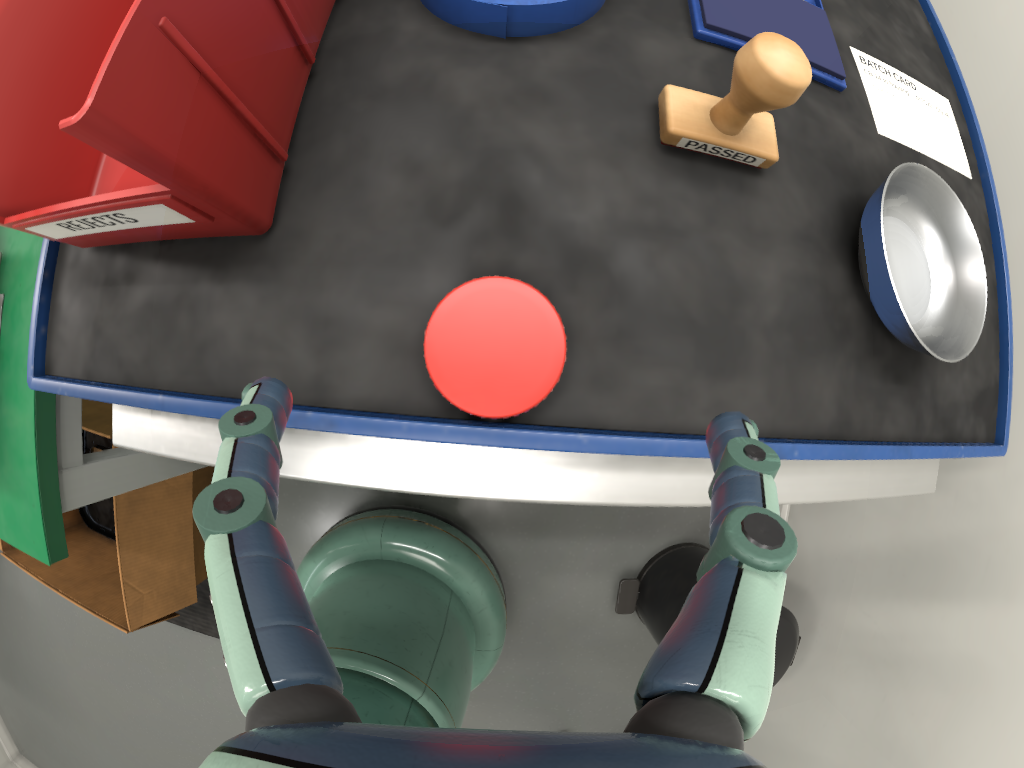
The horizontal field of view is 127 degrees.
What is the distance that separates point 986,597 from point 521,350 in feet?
2.569

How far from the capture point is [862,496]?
237 mm

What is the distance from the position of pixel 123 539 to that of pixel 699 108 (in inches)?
39.88

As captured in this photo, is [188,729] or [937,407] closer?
[937,407]

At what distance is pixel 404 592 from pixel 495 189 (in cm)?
70.1

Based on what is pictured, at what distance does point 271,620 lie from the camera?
1.59 inches

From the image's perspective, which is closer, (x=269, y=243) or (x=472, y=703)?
(x=269, y=243)

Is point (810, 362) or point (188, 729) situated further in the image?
point (188, 729)

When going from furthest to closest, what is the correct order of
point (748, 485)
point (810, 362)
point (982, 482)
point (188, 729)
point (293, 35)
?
point (188, 729)
point (982, 482)
point (810, 362)
point (293, 35)
point (748, 485)

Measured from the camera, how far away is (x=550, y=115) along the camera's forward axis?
0.192 metres

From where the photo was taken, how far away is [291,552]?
38.75 inches

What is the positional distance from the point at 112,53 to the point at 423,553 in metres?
0.867

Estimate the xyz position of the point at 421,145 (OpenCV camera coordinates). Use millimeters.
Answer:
(-42, -110, 190)

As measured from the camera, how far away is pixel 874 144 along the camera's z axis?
20.2 cm

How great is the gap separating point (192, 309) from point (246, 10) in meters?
0.139

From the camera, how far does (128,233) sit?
0.162 metres

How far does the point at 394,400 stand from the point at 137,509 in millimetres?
835

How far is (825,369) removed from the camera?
200 mm

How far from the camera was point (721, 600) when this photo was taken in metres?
0.048

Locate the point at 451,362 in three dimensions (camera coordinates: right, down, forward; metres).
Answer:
(-0.023, -0.008, 0.177)

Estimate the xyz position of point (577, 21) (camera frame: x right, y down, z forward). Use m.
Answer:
(0.034, -0.191, 0.188)

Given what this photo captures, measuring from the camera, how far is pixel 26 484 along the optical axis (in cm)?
22.5

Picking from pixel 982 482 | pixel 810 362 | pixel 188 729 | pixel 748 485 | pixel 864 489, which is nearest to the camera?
pixel 748 485
